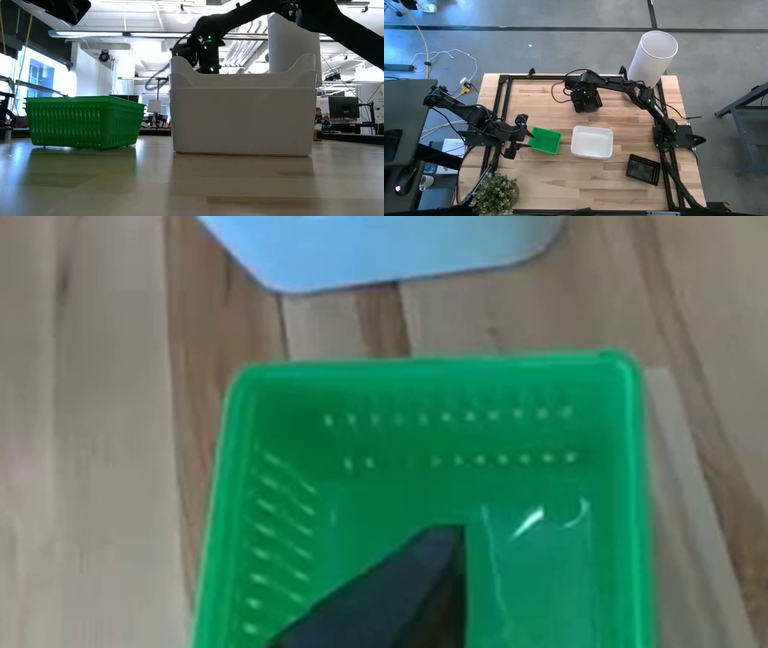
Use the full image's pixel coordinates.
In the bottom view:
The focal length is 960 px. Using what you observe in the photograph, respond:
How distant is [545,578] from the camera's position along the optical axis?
29.8 centimetres

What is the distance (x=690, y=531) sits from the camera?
0.30 meters

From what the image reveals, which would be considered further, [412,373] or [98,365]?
[98,365]

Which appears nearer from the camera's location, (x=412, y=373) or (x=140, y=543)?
(x=412, y=373)

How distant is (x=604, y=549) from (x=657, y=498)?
2.6cm

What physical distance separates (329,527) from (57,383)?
0.415 ft

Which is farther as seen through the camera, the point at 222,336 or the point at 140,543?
the point at 222,336

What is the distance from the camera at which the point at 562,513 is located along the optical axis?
30.5cm

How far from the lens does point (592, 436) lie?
28.4 centimetres

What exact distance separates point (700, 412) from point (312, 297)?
5.89 inches

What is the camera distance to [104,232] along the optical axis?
0.40 meters

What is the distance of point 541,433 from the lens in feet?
0.94

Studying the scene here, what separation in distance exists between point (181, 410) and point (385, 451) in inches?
3.60

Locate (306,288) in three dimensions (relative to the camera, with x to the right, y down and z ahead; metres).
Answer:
(-0.027, -0.053, 0.361)

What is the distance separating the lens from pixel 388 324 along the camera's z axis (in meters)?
0.35

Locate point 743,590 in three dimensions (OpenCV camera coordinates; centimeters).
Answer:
(11.2, 5.0, 28.7)

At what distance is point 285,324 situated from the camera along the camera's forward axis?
363mm

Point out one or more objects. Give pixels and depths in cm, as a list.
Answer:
- green basket [541,629]: 29.3 cm
